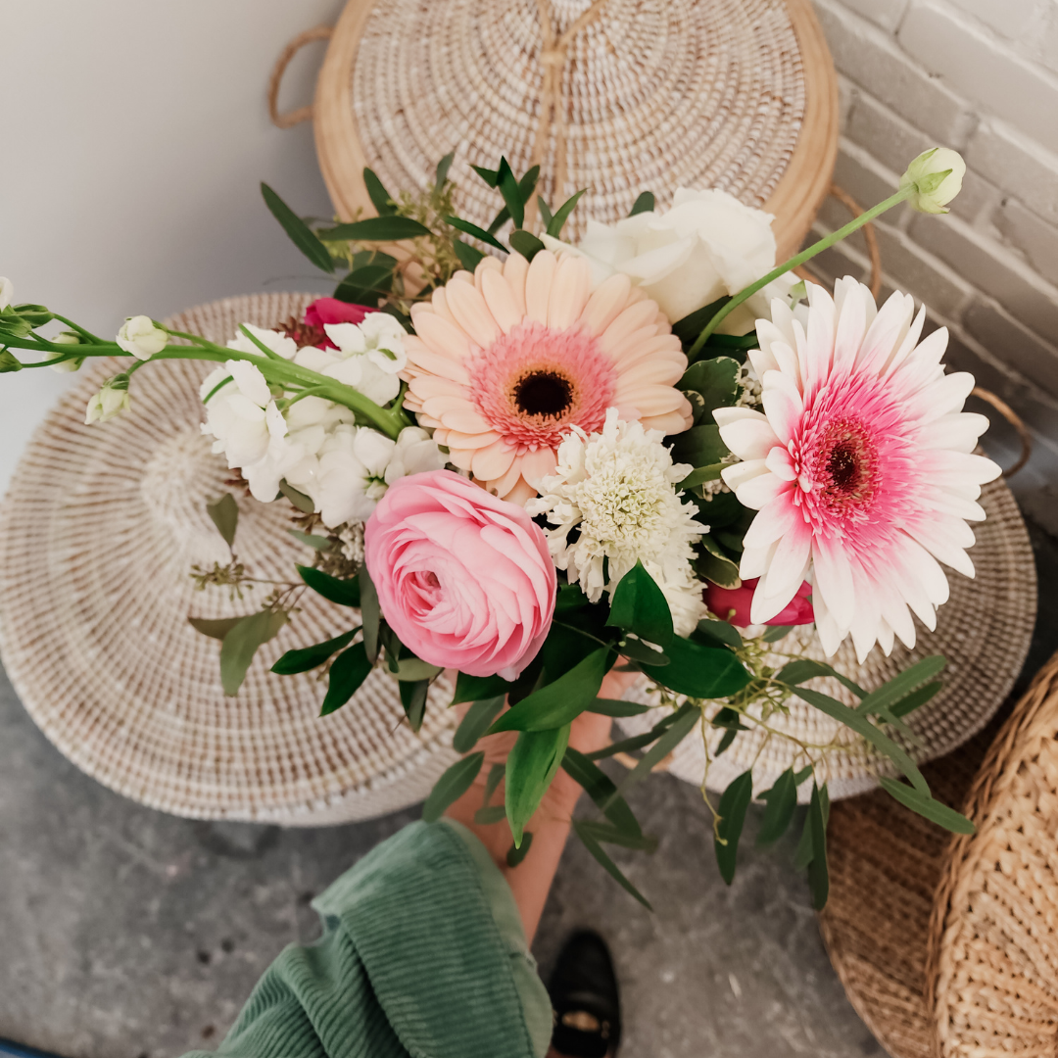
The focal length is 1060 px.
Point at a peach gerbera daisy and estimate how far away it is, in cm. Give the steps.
Location: (537, 365)
Edges: (409, 384), (678, 344)
Apparent size = sqrt((678 - 409)^2 + (384 - 344)^2) = 272 px
Actual size ≈ 8.7 cm
Distance = focal length * actual size / apparent size = 1060 * 8.7 / 272 = 33.9 cm
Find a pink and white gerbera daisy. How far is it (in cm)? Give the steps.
Location: (856, 467)
Edges: (846, 277), (865, 655)
Apparent size = sqrt((865 - 846)^2 + (655 - 277)^2) = 378 px
Actual size ≈ 10.9 cm
Distance = focal length * actual size / apparent size = 1060 * 10.9 / 378 = 30.6 cm
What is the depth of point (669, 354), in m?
0.33
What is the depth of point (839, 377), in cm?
30.2
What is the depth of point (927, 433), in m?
0.31
